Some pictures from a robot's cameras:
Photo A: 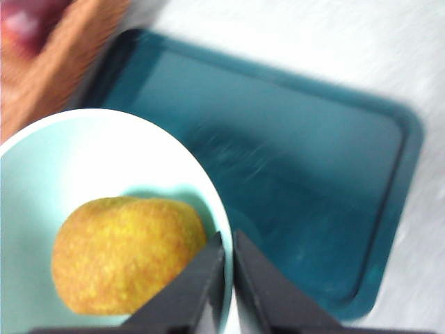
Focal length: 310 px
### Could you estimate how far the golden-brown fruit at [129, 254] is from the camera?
4.7 in from the camera.

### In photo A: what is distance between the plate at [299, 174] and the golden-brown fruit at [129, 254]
About 5.9 in, straight-line.

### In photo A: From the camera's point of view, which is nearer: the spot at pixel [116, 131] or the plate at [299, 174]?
I'd say the spot at pixel [116, 131].

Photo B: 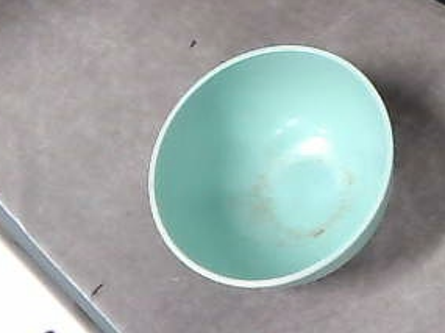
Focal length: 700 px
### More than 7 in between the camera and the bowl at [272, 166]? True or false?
True

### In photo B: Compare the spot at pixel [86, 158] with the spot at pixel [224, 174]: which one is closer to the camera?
It looks like the spot at pixel [224, 174] is nearer.

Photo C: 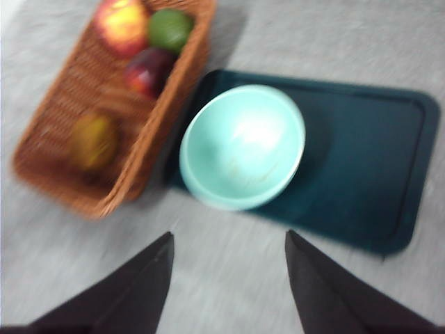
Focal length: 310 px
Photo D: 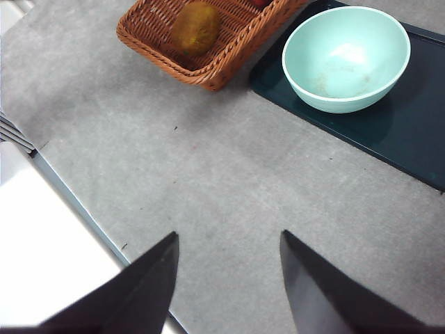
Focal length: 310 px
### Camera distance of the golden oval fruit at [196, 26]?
I'd estimate 15.8 in.

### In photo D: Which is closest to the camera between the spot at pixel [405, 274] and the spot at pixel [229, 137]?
The spot at pixel [405, 274] is nearer the lens.

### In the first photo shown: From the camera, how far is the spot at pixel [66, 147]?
5.3 in, roughly.

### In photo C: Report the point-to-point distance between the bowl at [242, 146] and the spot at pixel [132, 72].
They're about 6.3 in apart.

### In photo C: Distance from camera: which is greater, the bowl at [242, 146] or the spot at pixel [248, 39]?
The farther one is the spot at pixel [248, 39].

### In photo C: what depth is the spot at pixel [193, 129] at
The spot at pixel [193, 129] sits about 12.7 in away.

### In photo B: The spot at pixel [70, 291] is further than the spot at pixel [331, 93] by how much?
by 2.5 in

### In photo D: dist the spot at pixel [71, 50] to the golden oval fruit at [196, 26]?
I get 10.7 in.

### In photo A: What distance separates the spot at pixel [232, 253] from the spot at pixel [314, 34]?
My estimate is 8.9 in.

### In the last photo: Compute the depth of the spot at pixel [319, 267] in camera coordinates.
Somewhere near 3.6 in.

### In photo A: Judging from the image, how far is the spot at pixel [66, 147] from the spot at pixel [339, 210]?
approx 7.1 in

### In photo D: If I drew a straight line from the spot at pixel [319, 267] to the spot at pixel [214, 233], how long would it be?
About 9.9 in apart.

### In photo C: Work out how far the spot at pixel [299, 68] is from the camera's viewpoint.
I'd estimate 14.7 in.

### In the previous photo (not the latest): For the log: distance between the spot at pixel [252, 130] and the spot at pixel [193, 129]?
roughly 2.7 in

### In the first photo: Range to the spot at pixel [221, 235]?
4.5 in, roughly.

